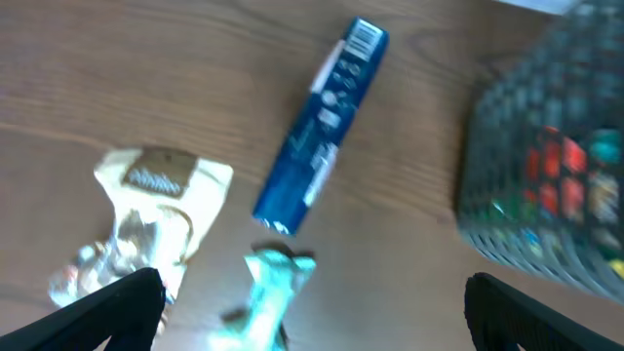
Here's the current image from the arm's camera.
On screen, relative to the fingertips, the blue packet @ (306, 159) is higher.
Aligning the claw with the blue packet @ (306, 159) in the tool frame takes 0.8 cm to the left and 6.3 cm down.
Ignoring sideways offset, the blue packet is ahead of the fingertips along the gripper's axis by 24.6 cm.
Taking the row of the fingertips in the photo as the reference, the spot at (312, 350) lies below it.
